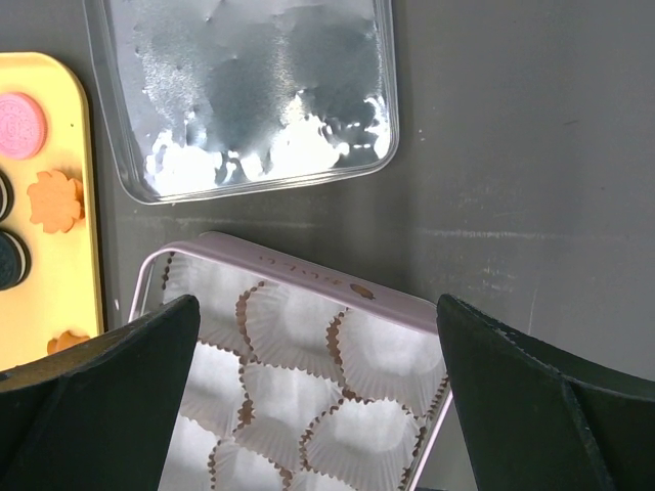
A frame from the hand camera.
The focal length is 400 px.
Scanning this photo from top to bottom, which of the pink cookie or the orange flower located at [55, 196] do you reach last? The orange flower.
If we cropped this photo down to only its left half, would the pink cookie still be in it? Yes.
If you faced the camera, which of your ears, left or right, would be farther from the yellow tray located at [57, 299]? Left.
